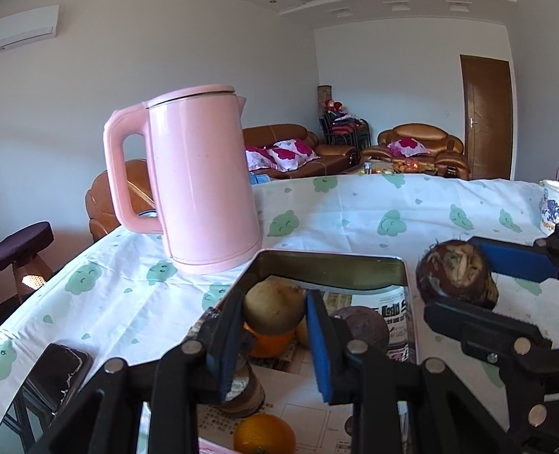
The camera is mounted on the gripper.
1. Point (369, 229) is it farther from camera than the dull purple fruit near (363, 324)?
Yes.
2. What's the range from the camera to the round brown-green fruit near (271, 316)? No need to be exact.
Approximately 10 cm.
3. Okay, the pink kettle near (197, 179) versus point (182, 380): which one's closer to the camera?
That would be point (182, 380).
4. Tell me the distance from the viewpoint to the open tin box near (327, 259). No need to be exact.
Roughly 25 cm.
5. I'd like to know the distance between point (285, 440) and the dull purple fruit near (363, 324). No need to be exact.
Looks like 9 cm.
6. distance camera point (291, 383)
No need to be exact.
17 cm.
